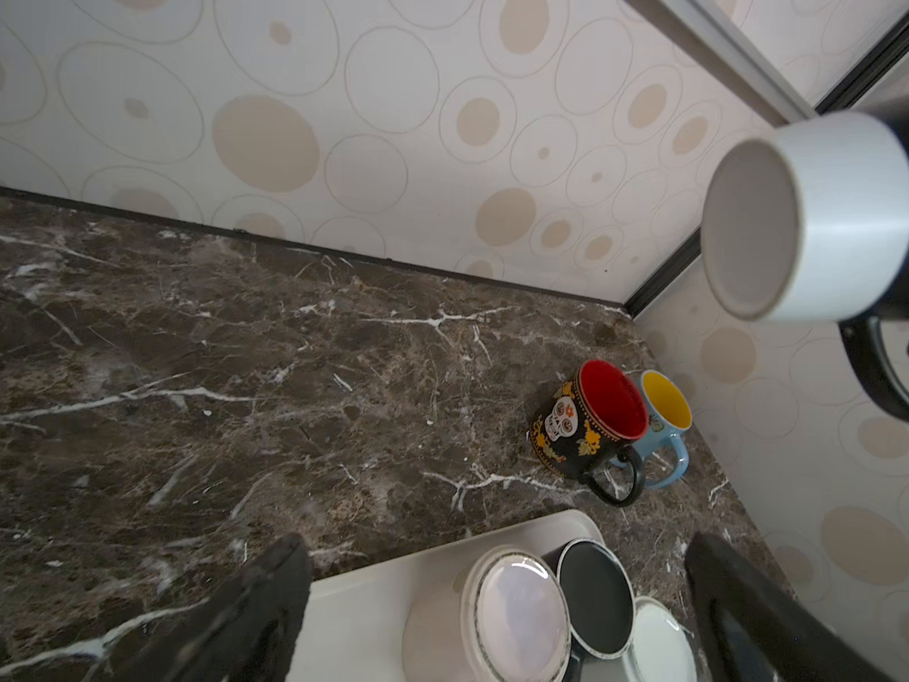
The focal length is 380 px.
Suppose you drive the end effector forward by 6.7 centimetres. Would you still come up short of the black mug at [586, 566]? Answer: yes
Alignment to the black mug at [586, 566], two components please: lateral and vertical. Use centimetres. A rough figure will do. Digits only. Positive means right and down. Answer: [7, 21]
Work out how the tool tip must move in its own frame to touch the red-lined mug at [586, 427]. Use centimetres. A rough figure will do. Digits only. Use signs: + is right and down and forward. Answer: [10, 19, 28]
